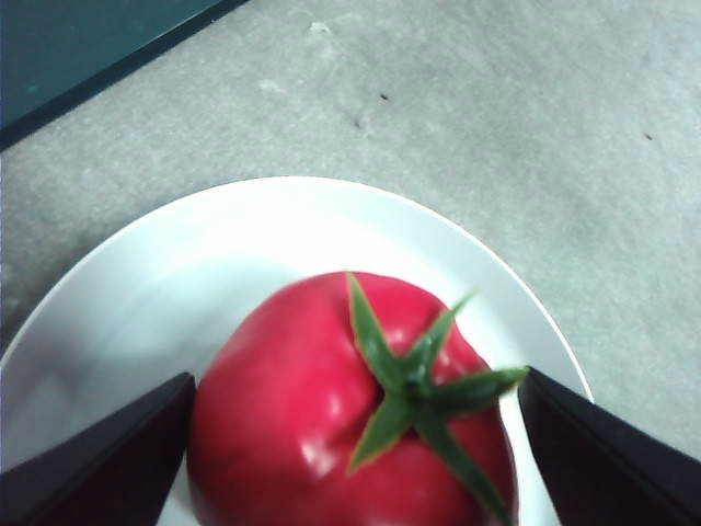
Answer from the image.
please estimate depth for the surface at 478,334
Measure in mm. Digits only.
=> 193
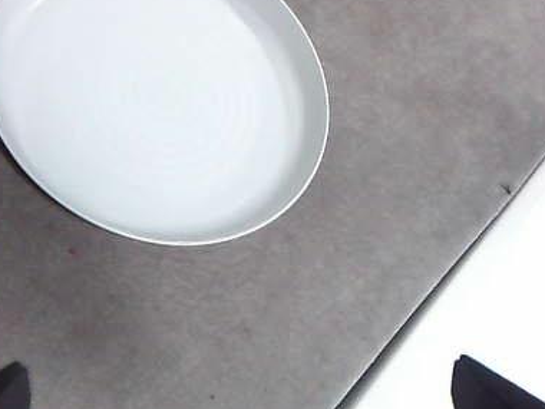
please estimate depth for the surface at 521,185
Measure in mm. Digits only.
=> 443
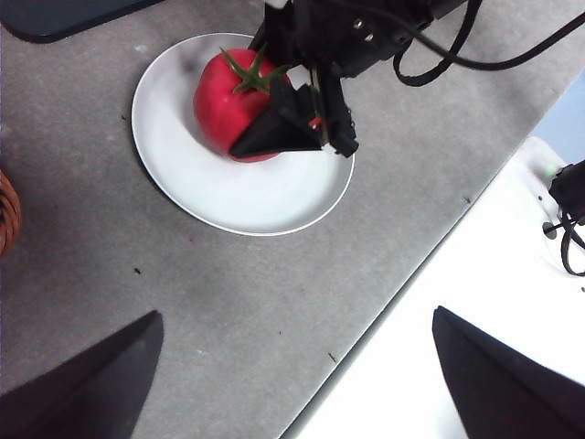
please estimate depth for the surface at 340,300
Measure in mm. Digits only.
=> 343
